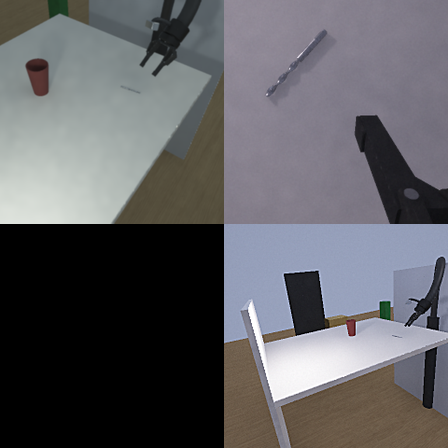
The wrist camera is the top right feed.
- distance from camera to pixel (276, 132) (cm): 20
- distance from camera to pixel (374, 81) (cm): 19
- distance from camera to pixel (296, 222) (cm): 19
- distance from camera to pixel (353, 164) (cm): 19
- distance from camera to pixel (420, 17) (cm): 20
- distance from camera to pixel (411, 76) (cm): 19
